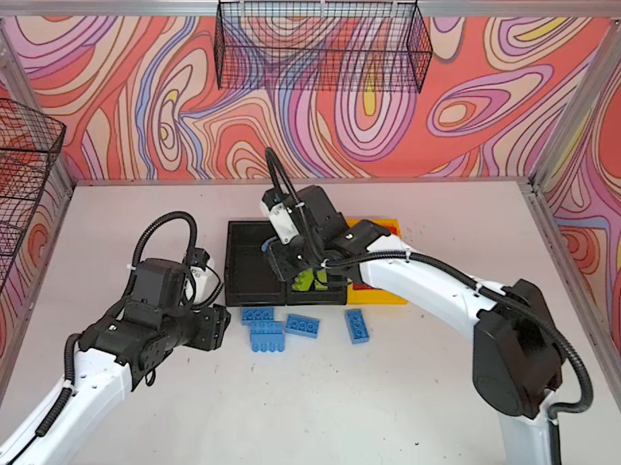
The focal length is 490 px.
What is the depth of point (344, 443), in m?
0.838
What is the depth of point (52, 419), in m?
0.471
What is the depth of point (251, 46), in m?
1.021
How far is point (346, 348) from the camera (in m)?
0.954
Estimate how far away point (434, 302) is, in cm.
58.5
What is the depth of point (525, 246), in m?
1.143
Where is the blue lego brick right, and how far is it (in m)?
(358, 332), 0.956 m
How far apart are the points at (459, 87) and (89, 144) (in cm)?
87.0
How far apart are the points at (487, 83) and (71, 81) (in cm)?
90.3
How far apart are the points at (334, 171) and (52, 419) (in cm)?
94.1
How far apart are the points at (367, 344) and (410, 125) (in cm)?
53.4
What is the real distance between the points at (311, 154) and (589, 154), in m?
0.626
